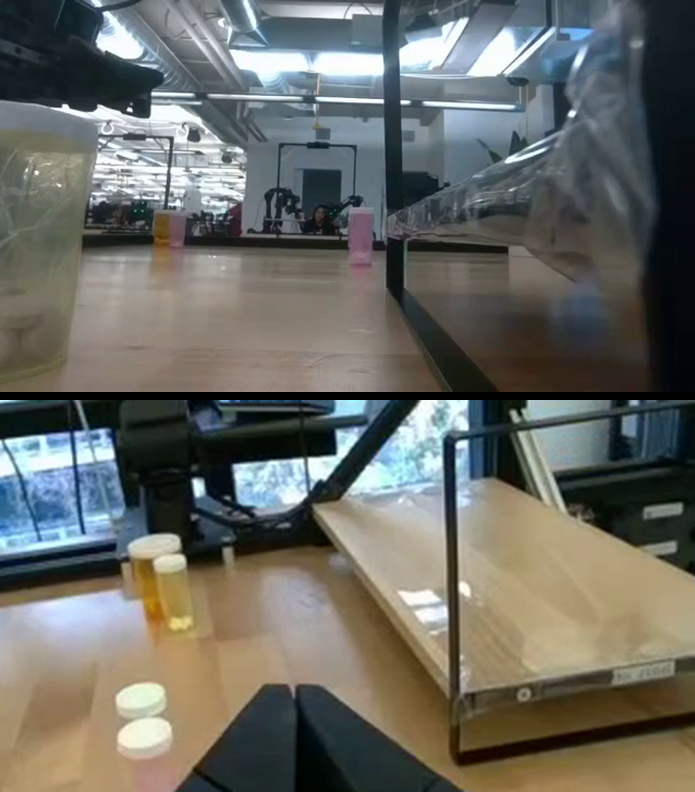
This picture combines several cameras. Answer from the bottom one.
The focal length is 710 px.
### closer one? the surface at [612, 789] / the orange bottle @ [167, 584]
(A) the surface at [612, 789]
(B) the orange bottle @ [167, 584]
A

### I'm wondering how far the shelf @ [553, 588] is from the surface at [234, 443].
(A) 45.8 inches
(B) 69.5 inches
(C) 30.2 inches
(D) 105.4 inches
C

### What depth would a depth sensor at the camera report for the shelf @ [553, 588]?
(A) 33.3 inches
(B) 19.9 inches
B

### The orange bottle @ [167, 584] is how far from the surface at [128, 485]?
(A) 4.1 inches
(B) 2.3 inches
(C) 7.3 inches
C

